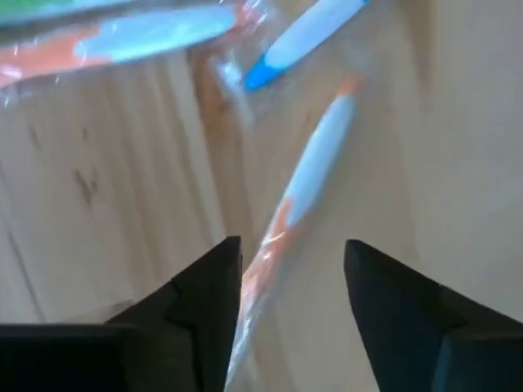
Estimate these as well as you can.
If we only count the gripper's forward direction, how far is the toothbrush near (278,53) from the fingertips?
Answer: 6.3 centimetres from the fingertips.
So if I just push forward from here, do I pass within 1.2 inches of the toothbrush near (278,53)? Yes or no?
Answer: no
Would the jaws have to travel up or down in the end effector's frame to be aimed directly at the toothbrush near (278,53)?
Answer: Shift up.
